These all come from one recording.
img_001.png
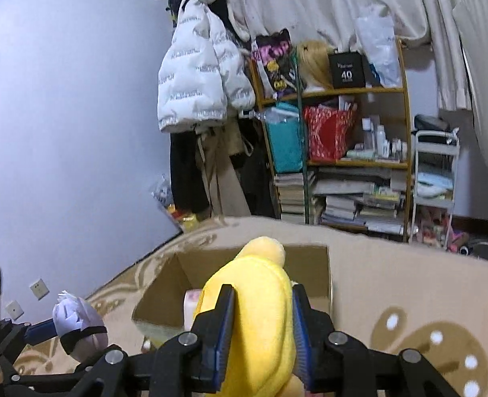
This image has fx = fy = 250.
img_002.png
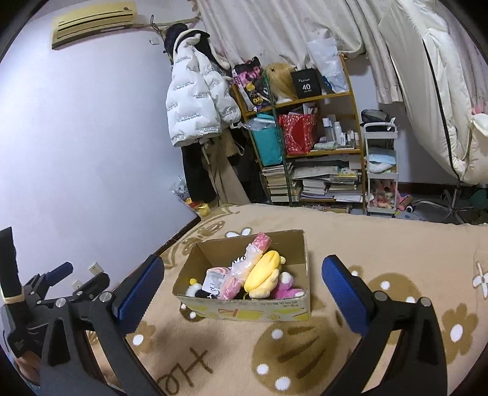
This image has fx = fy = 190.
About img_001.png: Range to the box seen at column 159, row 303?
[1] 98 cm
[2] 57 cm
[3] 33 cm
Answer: 3
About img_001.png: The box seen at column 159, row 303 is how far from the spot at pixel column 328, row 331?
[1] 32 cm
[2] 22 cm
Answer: 1
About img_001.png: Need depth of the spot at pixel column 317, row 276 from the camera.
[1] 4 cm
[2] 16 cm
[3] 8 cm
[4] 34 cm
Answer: 4
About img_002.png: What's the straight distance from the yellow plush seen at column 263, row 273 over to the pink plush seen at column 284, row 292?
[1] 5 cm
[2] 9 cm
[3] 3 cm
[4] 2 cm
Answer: 1
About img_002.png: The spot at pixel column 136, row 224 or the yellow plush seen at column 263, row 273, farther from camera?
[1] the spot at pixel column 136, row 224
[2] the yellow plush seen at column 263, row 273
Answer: 1
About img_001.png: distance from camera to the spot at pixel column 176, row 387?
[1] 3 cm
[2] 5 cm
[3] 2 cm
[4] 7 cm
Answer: 2
